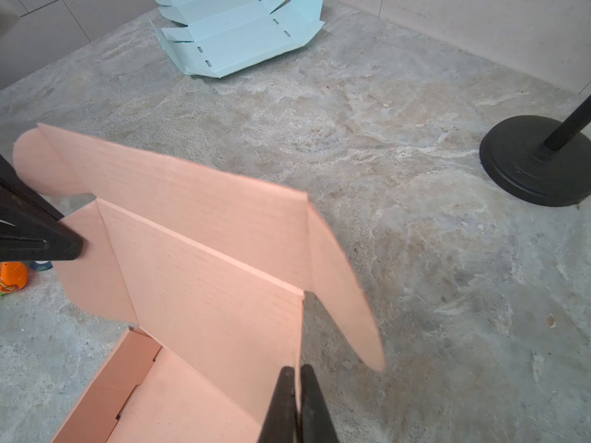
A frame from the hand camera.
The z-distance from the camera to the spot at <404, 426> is 18.5 cm.
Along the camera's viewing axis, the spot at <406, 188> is 29.1 cm out.
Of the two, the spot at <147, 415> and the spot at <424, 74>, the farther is the spot at <424, 74>.
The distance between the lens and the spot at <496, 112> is 34.2 cm.
